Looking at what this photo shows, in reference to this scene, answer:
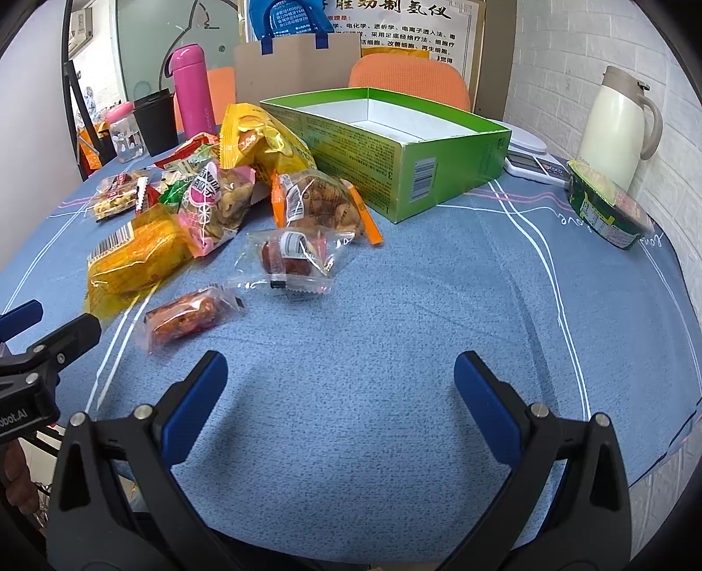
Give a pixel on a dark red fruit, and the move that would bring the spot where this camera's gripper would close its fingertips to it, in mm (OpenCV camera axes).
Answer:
[292, 264], offset (-25, -43, 8)

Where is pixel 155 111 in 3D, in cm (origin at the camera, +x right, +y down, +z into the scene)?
(-33.0, -29.5, 33.2)

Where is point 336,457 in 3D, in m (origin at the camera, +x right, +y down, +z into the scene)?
(-0.001, 0.081, 0.102)

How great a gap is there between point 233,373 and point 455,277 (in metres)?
0.152

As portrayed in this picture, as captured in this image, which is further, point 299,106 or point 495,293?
point 299,106

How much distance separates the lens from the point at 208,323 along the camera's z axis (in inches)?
5.80

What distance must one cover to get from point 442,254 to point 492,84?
1.086 meters

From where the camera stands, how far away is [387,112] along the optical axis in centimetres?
39.9

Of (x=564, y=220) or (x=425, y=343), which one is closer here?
(x=425, y=343)

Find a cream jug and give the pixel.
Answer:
[619, 123]

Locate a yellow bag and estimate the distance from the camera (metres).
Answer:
[259, 140], 0.175 metres

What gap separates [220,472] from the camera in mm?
93

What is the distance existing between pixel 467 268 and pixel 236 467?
189mm

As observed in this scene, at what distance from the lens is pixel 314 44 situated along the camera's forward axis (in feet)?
1.986

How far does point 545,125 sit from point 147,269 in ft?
3.234

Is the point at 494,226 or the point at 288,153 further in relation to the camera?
the point at 494,226

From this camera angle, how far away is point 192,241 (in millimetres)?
179

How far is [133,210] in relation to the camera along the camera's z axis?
255 mm

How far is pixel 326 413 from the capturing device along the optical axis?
0.117m

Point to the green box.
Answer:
(395,145)

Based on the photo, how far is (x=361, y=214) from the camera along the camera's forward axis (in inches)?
7.86
